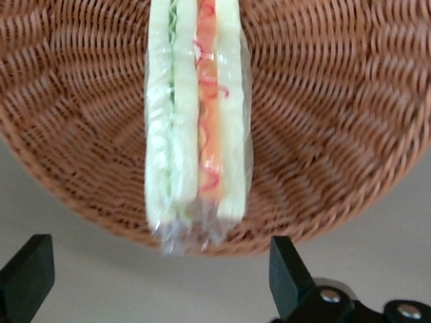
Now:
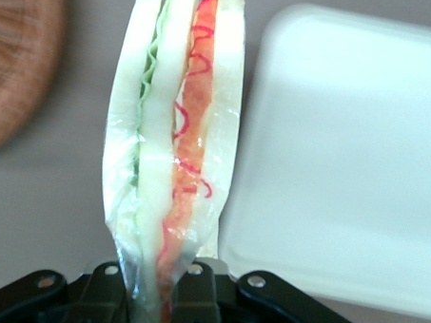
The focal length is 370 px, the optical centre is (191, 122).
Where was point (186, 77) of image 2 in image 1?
moved
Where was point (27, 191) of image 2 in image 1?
[237, 262]
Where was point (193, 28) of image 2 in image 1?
moved
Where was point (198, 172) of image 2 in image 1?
moved
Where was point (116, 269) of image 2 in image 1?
on the gripper
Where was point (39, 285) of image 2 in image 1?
on the gripper
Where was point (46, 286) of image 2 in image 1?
on the gripper
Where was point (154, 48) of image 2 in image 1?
moved
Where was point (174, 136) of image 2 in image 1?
moved
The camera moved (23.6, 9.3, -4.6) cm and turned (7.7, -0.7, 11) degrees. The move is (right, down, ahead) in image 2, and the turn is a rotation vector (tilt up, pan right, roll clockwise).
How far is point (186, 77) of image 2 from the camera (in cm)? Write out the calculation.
Same point in image 1: it moved, so can't triangulate
Depth by eye ≈ 12.3 cm
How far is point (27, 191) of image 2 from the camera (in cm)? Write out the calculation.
Same point in image 1: (237, 262)
Lens distortion: small
Without the rotation = (237, 262) rotated by (-7.7, 0.7, -11) degrees = (277, 309)
Disparity in x = 277 - 27 = 250 px
Pixels from centre = 277 - 191 = 86 px
Depth = (focal length · move right - pixels from centre · move ahead) / disparity = (370 · 23.6 - 86 · (-4.6)) / 250 = (8732 - (-395.6)) / 250 = 9127.6 / 250 = 36.5 cm
